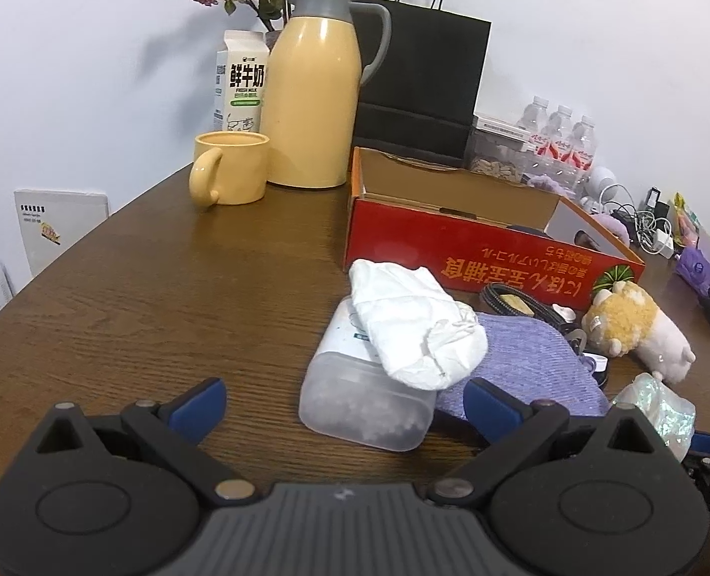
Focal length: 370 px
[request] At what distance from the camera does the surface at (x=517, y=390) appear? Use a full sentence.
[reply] The surface at (x=517, y=390) has a depth from the camera of 17.6 centimetres.
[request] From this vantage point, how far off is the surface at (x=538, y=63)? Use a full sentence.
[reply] The depth at the surface at (x=538, y=63) is 59.5 centimetres.
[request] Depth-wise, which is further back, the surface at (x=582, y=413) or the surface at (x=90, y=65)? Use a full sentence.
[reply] Out of the surface at (x=582, y=413) and the surface at (x=90, y=65), the one further from the camera is the surface at (x=90, y=65).
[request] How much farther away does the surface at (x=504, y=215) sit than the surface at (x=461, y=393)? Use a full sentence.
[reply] Subtracting the depth of the surface at (x=461, y=393) from that of the surface at (x=504, y=215) gives 34.3 centimetres.
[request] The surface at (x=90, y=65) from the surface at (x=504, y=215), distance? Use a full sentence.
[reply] A straight line from the surface at (x=90, y=65) to the surface at (x=504, y=215) would be 95.3 centimetres long.
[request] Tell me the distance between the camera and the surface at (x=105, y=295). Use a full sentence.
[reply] The surface at (x=105, y=295) has a depth from the camera of 24.4 centimetres.
